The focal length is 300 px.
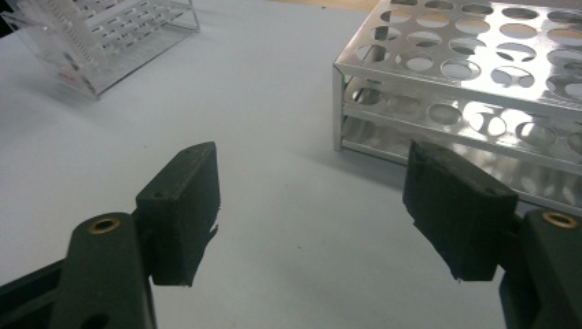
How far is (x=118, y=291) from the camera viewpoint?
0.165 feet

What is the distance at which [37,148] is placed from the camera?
0.845 feet

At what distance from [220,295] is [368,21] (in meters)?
0.19

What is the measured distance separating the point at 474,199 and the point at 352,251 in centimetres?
10.9

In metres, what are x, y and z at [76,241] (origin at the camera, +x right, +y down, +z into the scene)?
(-0.044, 0.016, 0.061)

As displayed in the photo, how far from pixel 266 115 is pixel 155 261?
196 millimetres

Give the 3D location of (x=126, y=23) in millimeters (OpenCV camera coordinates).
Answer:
(-170, -146, 307)

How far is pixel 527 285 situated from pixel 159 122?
0.27 m

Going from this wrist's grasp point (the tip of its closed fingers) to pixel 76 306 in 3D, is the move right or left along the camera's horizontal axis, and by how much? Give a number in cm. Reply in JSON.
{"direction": "left", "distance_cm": 4.3}

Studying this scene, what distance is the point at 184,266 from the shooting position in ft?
0.24

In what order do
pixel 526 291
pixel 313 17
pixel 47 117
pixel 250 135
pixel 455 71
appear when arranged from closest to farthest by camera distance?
pixel 526 291, pixel 455 71, pixel 250 135, pixel 47 117, pixel 313 17

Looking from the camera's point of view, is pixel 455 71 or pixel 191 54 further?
pixel 191 54

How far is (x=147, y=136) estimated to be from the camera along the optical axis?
0.832 ft

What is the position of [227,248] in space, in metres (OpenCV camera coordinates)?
(-0.038, 0.051, 0.180)

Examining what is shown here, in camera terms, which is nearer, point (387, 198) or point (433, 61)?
point (433, 61)

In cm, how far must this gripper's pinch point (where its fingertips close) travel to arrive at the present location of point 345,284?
7.8

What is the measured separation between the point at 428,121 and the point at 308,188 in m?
0.09

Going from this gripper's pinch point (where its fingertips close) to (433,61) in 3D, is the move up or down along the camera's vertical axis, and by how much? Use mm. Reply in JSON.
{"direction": "up", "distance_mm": 62}

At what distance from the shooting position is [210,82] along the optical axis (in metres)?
0.30

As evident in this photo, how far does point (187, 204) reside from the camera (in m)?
0.07

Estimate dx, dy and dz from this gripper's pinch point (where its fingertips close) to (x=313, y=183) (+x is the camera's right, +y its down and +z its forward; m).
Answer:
(0.007, 0.006, 0.093)

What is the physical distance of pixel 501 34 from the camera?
166 mm

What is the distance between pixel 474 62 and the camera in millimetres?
153

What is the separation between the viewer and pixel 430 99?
0.18m

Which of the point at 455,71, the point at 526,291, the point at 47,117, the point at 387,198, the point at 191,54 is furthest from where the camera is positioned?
the point at 191,54

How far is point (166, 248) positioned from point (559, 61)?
19.3cm

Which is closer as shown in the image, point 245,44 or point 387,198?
point 387,198
